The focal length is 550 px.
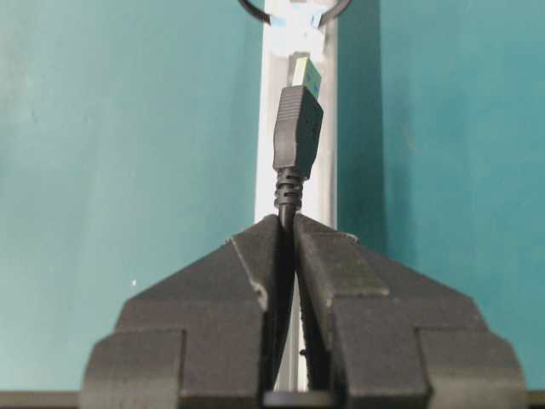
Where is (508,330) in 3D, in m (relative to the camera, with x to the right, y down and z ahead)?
(0.088, 0.043, 0.203)

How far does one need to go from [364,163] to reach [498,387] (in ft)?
0.556

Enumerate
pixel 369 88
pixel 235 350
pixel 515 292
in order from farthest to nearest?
pixel 369 88 > pixel 515 292 > pixel 235 350

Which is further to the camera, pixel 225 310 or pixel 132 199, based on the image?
pixel 132 199

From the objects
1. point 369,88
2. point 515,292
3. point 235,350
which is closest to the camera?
point 235,350

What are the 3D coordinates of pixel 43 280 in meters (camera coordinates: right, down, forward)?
(-0.090, 0.027, 0.220)

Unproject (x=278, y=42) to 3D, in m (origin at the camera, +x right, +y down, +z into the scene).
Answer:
(0.004, -0.065, 0.211)

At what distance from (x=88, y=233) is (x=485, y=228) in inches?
6.23

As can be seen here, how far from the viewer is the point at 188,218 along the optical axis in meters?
0.225

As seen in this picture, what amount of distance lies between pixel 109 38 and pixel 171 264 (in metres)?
0.113

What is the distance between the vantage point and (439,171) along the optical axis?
225mm

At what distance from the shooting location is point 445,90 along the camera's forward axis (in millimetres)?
237

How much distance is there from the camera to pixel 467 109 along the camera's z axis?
233mm

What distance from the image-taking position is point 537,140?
226 millimetres

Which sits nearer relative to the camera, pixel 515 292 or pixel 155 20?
pixel 515 292

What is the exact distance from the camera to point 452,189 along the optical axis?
0.222 m

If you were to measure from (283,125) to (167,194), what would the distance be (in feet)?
0.283

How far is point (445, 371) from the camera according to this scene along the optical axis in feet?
0.218

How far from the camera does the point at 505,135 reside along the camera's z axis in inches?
8.98

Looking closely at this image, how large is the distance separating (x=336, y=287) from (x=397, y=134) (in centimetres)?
16.0

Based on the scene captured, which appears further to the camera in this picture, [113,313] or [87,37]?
[87,37]

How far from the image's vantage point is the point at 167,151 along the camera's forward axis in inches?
9.26
